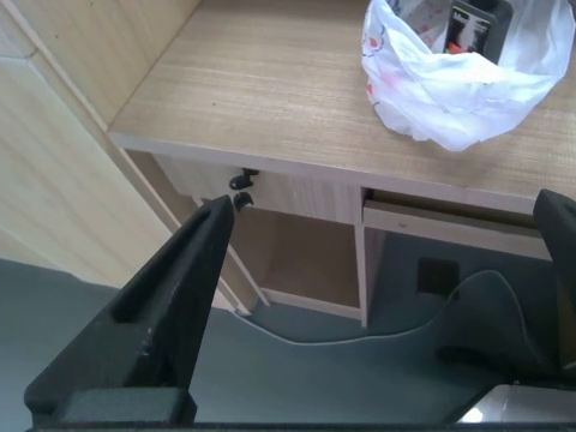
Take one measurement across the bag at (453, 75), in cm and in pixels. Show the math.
Real span ≈ 20.8 cm
Opposite edges: (367, 75), (563, 75)
Apparent span = 563 − 367 = 196 px
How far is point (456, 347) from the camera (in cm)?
102.3
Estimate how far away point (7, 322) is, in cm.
114.4
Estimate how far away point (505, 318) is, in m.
1.050
